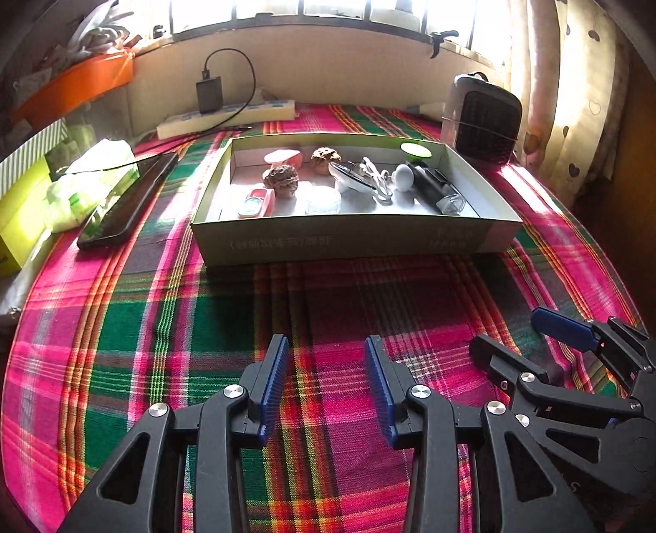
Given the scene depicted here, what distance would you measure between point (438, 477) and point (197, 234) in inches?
6.05

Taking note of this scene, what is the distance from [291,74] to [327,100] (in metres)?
0.10

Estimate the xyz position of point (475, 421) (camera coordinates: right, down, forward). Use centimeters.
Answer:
(4.7, 4.9, 6.1)

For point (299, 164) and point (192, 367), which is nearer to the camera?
point (192, 367)

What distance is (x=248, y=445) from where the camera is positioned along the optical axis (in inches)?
2.40

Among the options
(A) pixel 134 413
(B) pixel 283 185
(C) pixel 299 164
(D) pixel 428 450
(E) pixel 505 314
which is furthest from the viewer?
(C) pixel 299 164

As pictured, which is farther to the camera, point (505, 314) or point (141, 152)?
point (141, 152)

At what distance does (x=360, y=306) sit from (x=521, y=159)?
1.748ft

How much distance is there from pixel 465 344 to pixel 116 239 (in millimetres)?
274

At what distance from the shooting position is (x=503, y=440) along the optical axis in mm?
47

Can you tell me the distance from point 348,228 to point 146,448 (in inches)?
5.59

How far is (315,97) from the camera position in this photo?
0.48 meters

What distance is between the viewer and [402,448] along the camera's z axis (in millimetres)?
62

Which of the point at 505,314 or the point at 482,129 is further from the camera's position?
the point at 482,129

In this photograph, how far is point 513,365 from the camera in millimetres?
91

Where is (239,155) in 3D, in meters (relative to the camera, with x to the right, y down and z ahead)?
(-0.091, -0.115, 0.239)

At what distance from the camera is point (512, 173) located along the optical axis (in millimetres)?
341

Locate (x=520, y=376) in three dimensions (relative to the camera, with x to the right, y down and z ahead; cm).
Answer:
(8.2, 4.6, 8.0)

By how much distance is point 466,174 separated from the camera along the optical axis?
0.23m

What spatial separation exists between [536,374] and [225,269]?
182 mm

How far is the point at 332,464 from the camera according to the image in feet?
0.29

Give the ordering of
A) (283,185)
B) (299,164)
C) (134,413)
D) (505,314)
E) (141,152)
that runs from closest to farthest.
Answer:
(134,413) < (505,314) < (283,185) < (299,164) < (141,152)

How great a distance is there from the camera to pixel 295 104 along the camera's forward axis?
1.551 ft
